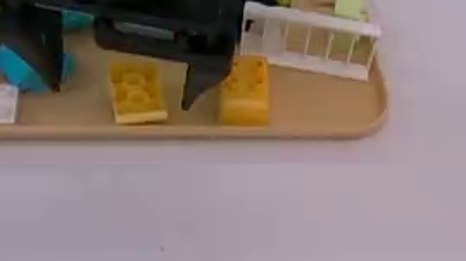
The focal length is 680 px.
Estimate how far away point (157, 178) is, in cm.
42.5
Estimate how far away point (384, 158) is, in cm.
46.8
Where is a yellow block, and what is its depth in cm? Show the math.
Location: (245, 90)
Endpoints: (220, 90), (268, 90)
Size in the image = 268 − 220 = 48 px
Actual size ≈ 3.2 cm
Depth = focal length × actual size / size in the image = 680 × 3.2 / 48 = 45.3 cm
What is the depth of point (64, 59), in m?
0.451
